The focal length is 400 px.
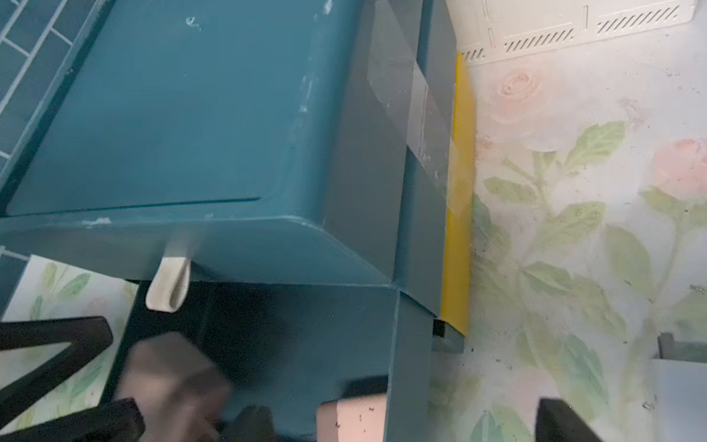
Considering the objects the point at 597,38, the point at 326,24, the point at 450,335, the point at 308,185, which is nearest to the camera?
the point at 308,185

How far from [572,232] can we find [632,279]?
4.9 centimetres

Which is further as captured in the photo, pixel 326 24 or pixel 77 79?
pixel 77 79

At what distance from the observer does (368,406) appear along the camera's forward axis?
214mm

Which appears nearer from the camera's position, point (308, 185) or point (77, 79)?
point (308, 185)

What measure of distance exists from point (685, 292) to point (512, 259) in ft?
0.368

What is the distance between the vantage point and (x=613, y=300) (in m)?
0.265

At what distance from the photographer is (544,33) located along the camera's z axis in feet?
1.105

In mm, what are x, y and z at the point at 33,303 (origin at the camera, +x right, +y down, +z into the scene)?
(-425, 99, 584)

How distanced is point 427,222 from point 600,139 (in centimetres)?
19.9

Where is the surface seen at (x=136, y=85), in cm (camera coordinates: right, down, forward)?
(-10.1, -6.0, 19.4)

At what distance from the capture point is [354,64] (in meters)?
0.145

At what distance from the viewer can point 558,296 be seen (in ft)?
0.925

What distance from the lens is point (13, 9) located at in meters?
0.663

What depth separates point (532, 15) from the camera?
12.73 inches

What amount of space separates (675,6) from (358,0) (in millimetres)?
313

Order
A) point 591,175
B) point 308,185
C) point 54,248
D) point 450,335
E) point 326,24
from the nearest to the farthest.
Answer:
point 308,185 < point 326,24 < point 54,248 < point 450,335 < point 591,175

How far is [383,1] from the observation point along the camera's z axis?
6.69 inches

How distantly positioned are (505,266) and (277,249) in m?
0.215

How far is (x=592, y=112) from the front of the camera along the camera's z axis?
0.315 metres

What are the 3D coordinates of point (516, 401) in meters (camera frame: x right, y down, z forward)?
(0.113, 0.115, 0.273)

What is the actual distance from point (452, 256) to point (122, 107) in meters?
0.201

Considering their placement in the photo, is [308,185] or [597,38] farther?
[597,38]
